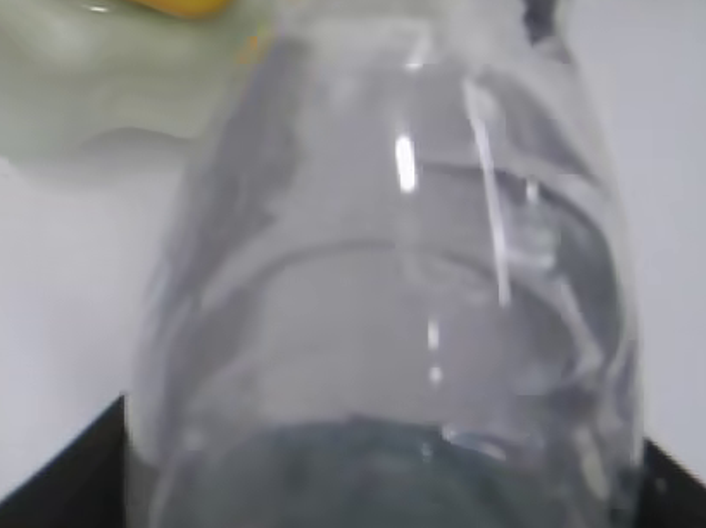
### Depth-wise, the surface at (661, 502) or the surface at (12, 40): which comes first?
the surface at (661, 502)

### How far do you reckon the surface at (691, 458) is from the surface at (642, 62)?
approx. 16.3 cm

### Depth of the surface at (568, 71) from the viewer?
approx. 35.1 cm

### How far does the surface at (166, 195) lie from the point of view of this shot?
approx. 31.7 cm

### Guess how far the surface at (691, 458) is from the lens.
approx. 34.8 cm

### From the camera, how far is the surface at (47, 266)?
approx. 30.7 cm

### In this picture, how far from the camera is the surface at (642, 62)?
approx. 35.5 cm

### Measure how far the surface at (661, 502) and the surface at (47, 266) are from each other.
approx. 26.2 cm

